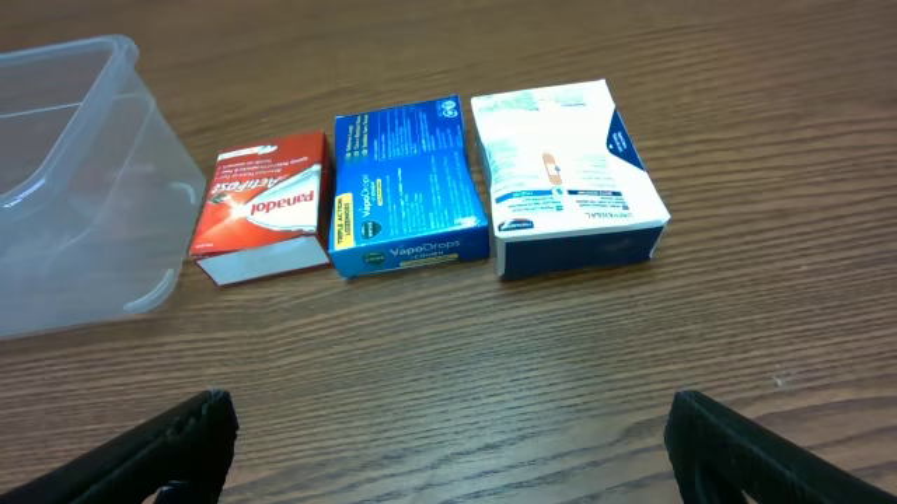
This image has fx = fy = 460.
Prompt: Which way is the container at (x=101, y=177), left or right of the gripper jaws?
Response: left

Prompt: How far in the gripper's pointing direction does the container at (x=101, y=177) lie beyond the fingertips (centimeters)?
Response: 13.9cm

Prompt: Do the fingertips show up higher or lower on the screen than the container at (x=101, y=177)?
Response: lower

